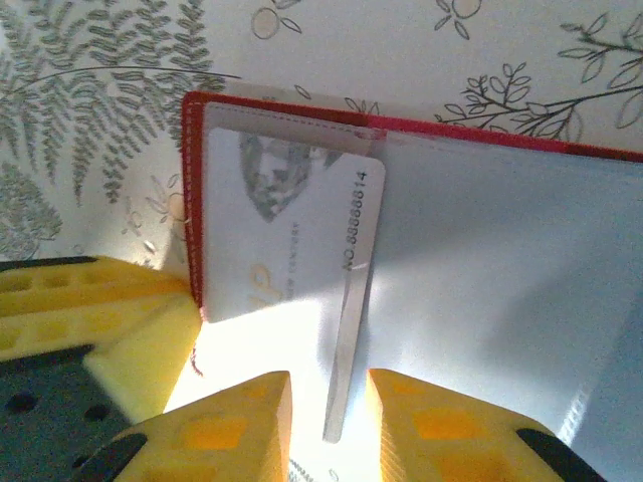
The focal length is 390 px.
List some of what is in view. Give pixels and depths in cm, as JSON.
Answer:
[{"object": "whitish credit card", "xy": [282, 242], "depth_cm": 11.2}]

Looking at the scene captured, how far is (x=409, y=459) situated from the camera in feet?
0.186

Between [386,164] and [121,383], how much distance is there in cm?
9.0

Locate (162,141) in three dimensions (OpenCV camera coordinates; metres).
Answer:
(-0.055, -0.034, 0.133)

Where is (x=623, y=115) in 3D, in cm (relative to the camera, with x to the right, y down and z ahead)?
(5.9, -2.4, 7.6)

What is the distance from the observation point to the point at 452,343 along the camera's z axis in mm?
100

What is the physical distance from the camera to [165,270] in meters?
0.149

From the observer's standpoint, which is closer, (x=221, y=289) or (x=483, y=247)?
(x=483, y=247)

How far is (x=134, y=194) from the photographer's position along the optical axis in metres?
0.147

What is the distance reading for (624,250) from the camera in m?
0.081

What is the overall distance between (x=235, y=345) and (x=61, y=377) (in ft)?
0.166

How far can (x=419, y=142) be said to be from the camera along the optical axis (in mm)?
92

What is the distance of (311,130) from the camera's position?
99mm

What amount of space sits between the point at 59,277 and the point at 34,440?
52 mm

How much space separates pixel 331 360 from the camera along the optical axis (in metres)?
0.116

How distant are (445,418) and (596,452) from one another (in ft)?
0.163

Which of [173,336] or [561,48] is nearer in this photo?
[561,48]
